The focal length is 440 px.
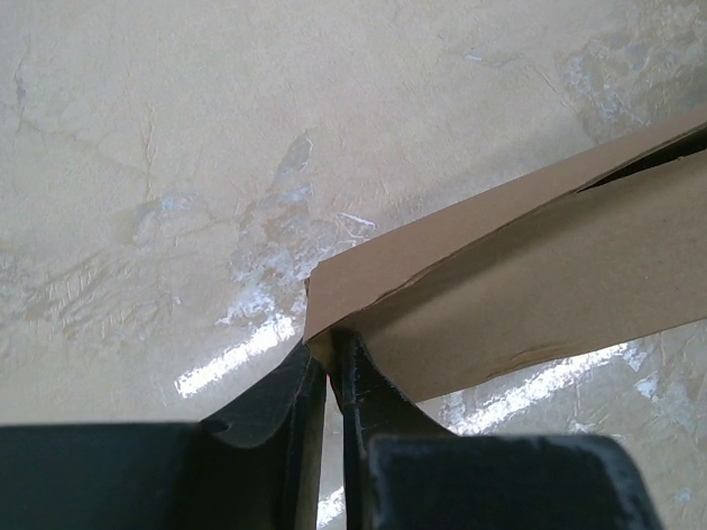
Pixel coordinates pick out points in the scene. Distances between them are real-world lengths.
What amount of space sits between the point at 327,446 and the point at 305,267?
9.8cm

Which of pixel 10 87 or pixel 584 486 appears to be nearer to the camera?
pixel 584 486

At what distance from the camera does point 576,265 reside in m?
0.20

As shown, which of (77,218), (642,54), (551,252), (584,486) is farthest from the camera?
(77,218)

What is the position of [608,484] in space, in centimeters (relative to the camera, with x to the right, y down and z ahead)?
(1.8, 1.5, 3.0)

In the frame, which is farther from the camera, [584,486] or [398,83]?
[398,83]

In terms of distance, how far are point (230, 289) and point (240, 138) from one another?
89mm

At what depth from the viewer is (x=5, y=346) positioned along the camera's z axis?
26.3 cm

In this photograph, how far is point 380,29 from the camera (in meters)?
0.26

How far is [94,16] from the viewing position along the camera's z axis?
28.2 cm

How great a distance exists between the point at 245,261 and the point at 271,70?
11.6cm

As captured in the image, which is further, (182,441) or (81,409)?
(81,409)

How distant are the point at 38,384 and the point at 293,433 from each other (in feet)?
0.82

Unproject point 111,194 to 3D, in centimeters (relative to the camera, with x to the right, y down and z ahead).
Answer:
(-14.7, -4.3, 26.6)

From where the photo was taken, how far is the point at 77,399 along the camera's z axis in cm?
25.4

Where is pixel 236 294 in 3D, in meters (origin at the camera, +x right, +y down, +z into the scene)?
(-0.067, 0.017, 0.250)

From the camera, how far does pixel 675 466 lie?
214mm

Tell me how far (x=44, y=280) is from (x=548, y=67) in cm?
32.1

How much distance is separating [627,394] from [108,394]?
0.28m

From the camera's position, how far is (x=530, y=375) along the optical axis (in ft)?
0.74

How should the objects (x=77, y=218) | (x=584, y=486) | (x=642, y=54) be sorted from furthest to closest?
(x=77, y=218) → (x=642, y=54) → (x=584, y=486)

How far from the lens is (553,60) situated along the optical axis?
24.4cm

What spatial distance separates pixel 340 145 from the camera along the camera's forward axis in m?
0.25
